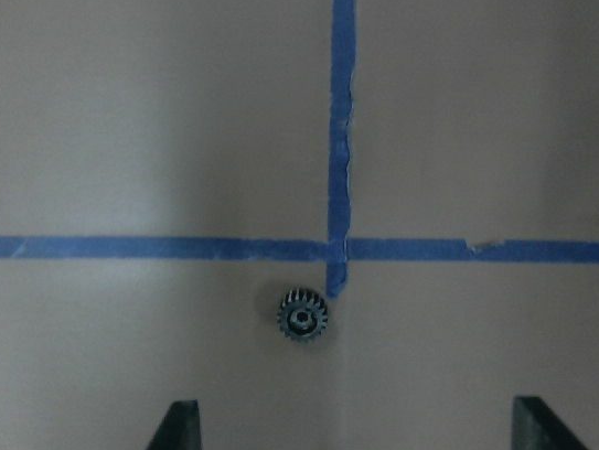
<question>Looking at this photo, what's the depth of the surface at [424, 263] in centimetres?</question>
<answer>Approximately 21.9 cm.</answer>
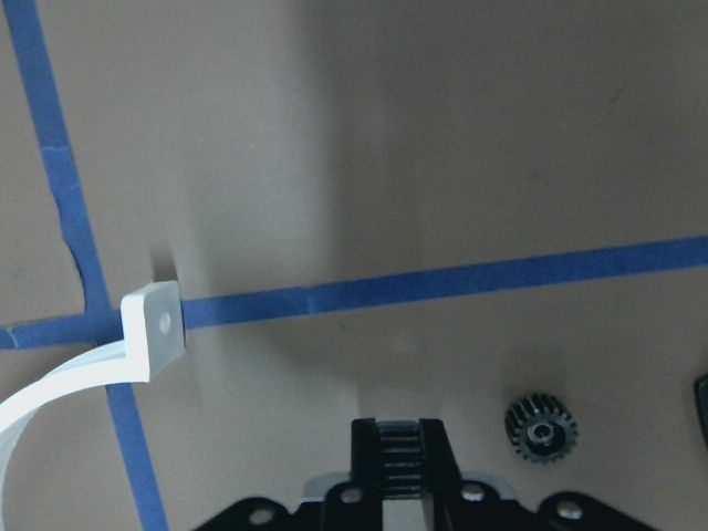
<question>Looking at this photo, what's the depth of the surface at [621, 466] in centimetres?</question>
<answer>Approximately 18.2 cm.</answer>
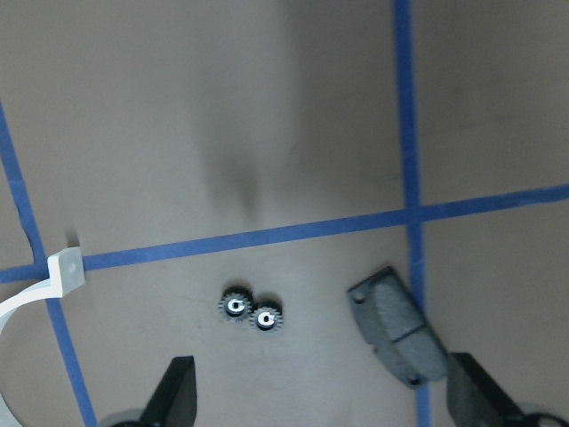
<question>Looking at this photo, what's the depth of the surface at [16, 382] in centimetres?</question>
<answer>Approximately 29.2 cm.</answer>
